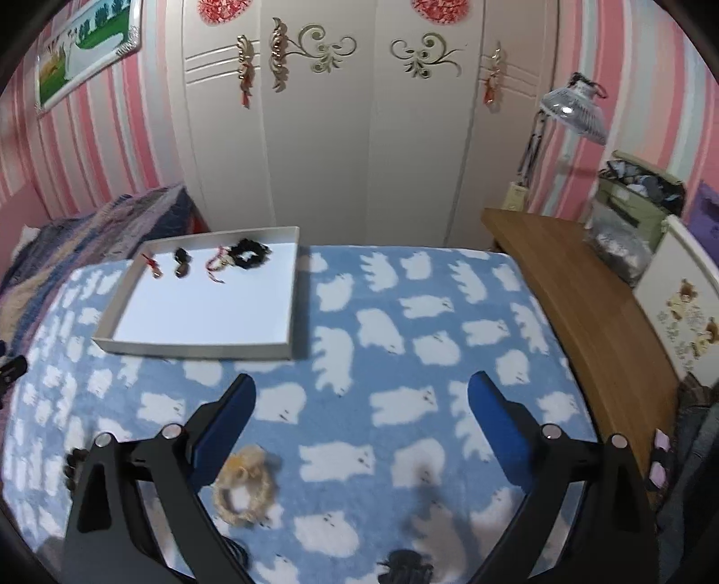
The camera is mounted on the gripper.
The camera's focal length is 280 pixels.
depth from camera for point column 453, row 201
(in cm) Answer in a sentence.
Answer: The depth of point column 453, row 201 is 113.5 cm.
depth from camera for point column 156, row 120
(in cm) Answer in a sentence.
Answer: The depth of point column 156, row 120 is 111.9 cm.
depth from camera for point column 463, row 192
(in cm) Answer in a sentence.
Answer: The depth of point column 463, row 192 is 110.3 cm.
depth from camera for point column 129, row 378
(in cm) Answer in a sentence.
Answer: The depth of point column 129, row 378 is 27.1 cm.
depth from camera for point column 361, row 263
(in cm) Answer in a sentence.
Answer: The depth of point column 361, row 263 is 44.5 cm.
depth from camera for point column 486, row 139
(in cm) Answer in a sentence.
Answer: The depth of point column 486, row 139 is 92.5 cm.
